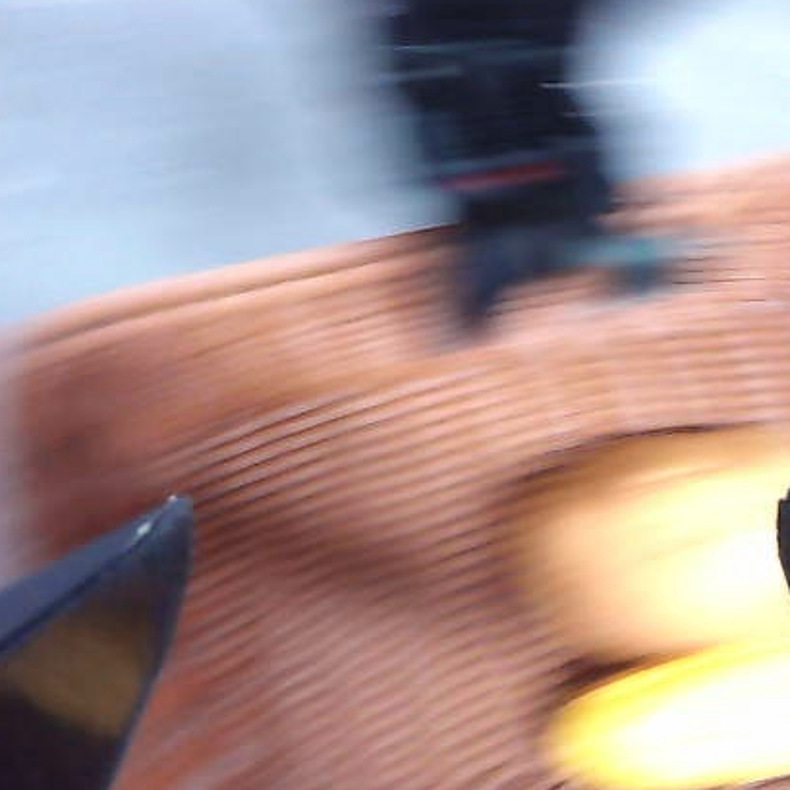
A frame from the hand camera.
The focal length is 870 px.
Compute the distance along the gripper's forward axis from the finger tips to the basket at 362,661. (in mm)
103 mm.
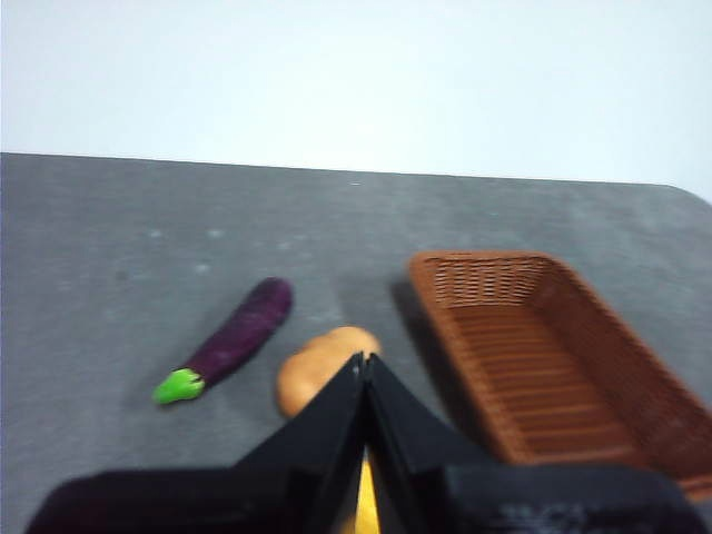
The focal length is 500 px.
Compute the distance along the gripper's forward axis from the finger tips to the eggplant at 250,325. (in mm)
277 mm.
